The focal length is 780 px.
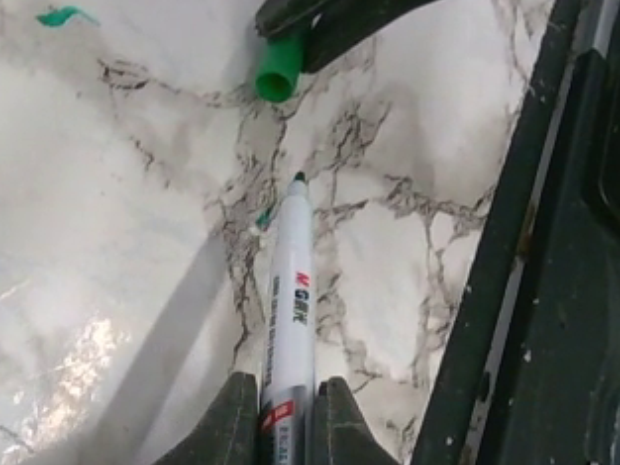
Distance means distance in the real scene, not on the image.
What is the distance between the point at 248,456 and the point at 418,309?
0.423 ft

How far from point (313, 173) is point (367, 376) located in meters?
0.061

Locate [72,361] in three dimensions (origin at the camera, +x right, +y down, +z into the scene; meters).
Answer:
(-0.049, 0.026, 0.158)

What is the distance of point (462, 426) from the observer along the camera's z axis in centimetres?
24.2

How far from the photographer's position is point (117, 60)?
0.637 ft

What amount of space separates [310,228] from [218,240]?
0.028m

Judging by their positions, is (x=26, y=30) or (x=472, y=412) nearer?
(x=26, y=30)

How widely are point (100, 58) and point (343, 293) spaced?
0.088 m

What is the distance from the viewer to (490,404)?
25.8 centimetres

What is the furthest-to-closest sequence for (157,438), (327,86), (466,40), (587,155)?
1. (587,155)
2. (466,40)
3. (327,86)
4. (157,438)

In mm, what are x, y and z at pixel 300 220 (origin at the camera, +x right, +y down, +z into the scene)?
(-2, -2, 178)

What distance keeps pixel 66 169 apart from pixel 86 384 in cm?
4.8

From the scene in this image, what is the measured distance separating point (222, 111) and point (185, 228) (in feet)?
0.128

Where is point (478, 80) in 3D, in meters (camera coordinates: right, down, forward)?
(0.066, -0.060, 0.310)

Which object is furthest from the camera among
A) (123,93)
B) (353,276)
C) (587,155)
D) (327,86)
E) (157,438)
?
(587,155)

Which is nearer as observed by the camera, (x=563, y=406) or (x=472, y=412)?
(x=472, y=412)

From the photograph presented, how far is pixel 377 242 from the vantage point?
9.27 inches

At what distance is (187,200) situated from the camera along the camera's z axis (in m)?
0.193

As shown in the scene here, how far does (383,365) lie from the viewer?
219 mm

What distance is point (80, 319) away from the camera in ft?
0.534

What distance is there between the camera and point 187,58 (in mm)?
210

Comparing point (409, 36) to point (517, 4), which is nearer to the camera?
point (409, 36)

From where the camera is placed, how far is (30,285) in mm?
158
